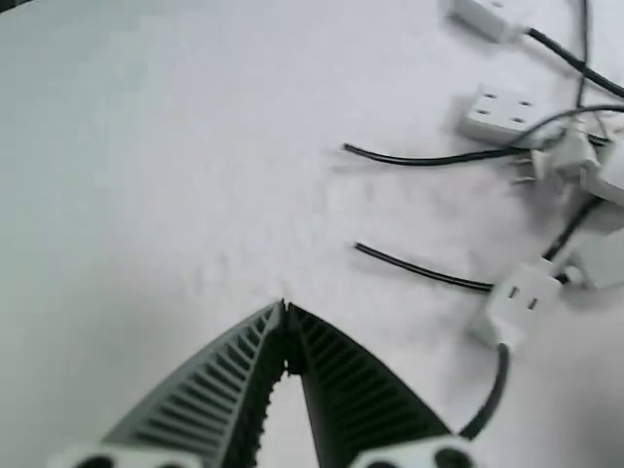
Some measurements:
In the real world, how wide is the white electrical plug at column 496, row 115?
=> about 3.8cm
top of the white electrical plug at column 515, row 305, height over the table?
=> about 1.8cm
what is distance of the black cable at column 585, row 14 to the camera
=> about 30.3cm
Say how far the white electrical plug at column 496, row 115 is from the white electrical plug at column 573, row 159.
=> about 5.2cm
